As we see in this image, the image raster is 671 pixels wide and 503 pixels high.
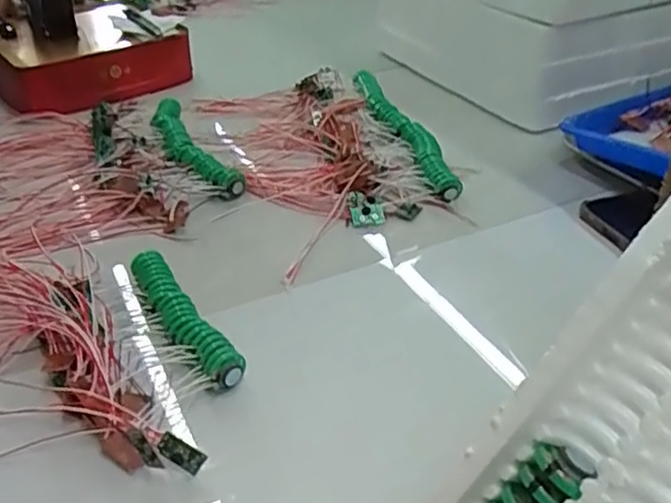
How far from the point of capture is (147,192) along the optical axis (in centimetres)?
63.7

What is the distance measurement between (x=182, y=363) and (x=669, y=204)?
314 mm

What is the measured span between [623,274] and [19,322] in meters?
0.406

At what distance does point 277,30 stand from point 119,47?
370 millimetres

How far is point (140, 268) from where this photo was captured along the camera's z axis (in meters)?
0.526

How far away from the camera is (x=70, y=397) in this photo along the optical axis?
41.5 centimetres

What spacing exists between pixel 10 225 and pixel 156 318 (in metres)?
0.234

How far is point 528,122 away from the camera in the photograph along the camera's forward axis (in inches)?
29.75

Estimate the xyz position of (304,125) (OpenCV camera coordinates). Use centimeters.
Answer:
(-3.5, -14.1, 73.9)

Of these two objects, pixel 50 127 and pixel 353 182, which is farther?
pixel 50 127

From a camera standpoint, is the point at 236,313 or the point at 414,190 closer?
the point at 236,313

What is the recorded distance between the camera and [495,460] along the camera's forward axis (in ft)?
0.892

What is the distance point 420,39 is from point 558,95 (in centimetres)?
26.7

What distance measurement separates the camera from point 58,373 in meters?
0.434

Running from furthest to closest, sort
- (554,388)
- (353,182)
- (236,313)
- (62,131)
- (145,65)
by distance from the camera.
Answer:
(145,65) → (62,131) → (353,182) → (236,313) → (554,388)

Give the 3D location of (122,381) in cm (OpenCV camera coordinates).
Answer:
(-14.0, 8.5, 43.3)

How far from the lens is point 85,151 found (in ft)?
2.331

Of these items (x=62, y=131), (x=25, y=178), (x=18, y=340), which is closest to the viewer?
(x=18, y=340)

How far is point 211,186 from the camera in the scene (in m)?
0.642

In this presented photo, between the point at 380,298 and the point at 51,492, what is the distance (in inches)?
10.75

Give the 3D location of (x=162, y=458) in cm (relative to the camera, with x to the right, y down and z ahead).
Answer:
(-10.2, 12.1, 39.0)

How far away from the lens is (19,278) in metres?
0.505

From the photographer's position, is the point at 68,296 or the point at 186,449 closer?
the point at 186,449
